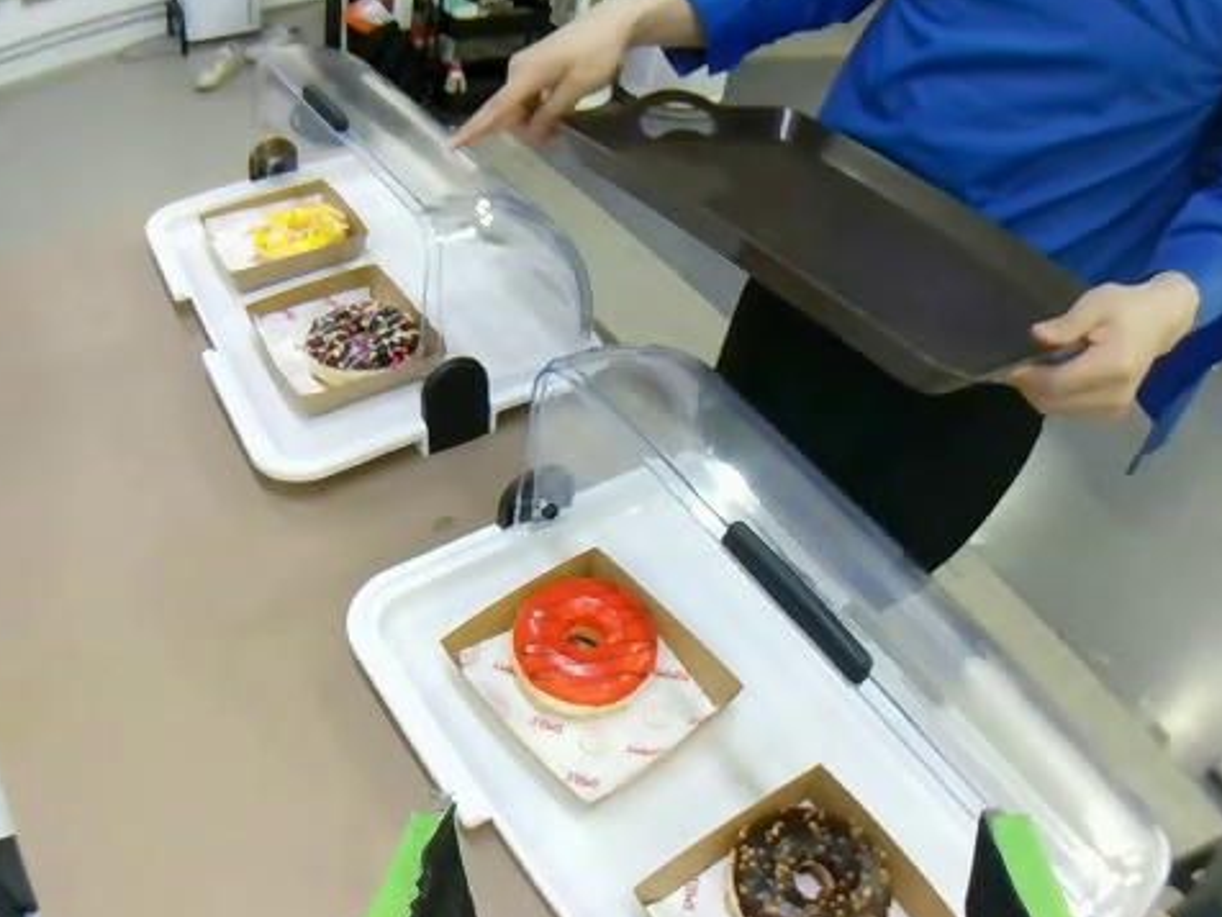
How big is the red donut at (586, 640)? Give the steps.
Physical size ≈ 8.7 cm
Edge pixels: (514, 646), (655, 646)
Apparent size = 655 − 514 = 141 px
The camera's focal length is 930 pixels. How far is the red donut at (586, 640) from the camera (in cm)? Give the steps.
Distance = focal length × physical size / apparent size = 930 × 8.7 / 141 = 57.4 cm
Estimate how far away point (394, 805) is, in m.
0.51
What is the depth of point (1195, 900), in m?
1.21
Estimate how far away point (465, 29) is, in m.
2.61
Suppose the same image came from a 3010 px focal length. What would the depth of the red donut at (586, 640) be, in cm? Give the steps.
Distance = focal length × physical size / apparent size = 3010 × 8.7 / 141 = 185.7 cm
